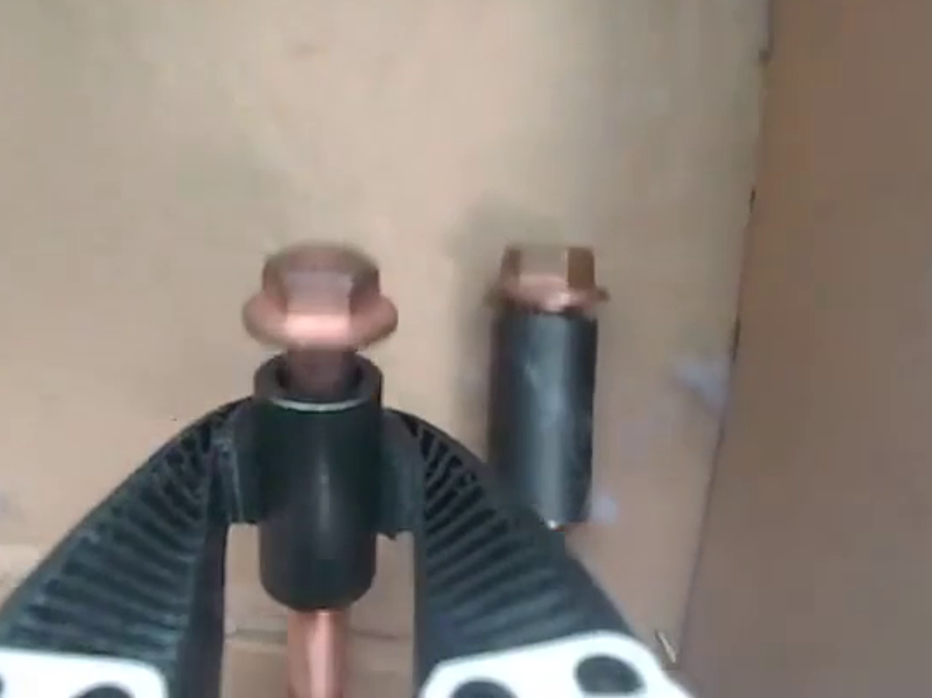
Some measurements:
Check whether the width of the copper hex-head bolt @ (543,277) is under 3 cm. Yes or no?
yes
